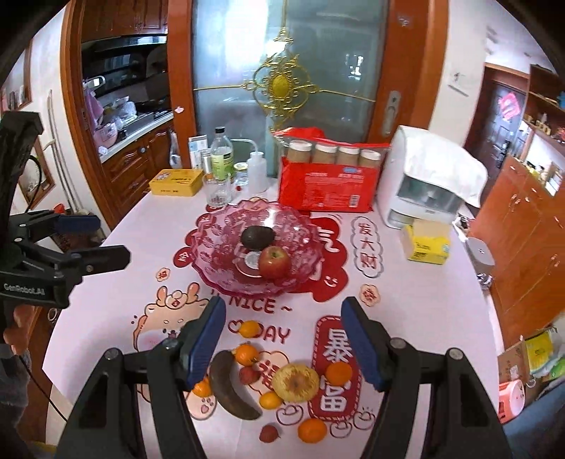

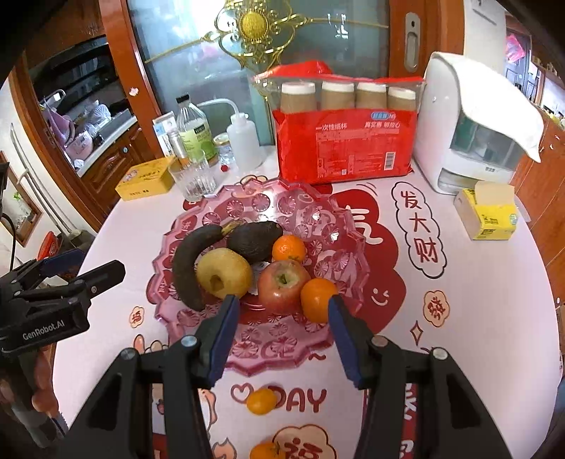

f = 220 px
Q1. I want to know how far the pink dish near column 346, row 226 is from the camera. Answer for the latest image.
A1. Somewhere near 26 centimeters.

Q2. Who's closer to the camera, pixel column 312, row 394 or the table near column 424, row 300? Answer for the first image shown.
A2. pixel column 312, row 394

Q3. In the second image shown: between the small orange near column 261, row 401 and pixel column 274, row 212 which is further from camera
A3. Pixel column 274, row 212, it's more distant.

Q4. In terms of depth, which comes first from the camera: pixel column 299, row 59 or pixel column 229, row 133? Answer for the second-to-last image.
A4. Pretty sure it's pixel column 299, row 59.

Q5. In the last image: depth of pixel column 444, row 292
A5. I'd say 25 centimeters.

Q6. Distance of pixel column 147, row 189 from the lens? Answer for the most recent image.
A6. I'd estimate 45 centimeters.

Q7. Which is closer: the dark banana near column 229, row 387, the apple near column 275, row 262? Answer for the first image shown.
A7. The dark banana is closer.

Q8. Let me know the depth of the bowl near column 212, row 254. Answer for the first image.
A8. I'd say 45 centimeters.

